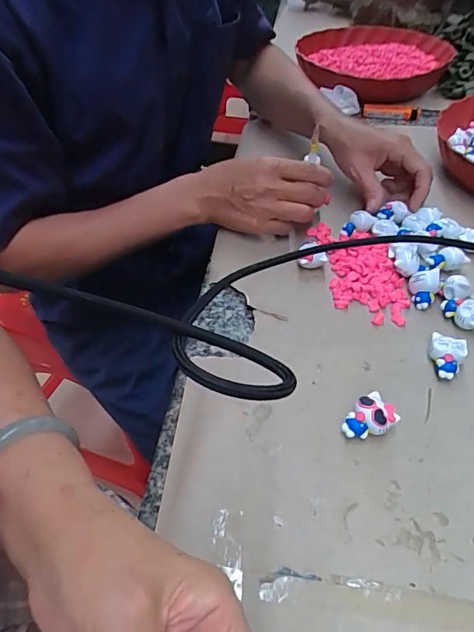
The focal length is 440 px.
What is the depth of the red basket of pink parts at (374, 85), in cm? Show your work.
Edge pixels: (296, 55), (454, 55)
True size ~ 25.1 cm
Size in the image = 454 - 296 = 158 px
Depth = focal length * true size / size in the image = 440 * 25.1 / 158 = 69.9 cm
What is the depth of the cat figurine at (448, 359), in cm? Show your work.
Edge pixels: (448, 336), (448, 380)
True size ~ 3.3 cm
Size in the image = 380 - 336 = 44 px
Depth = focal length * true size / size in the image = 440 * 3.3 / 44 = 33.0 cm
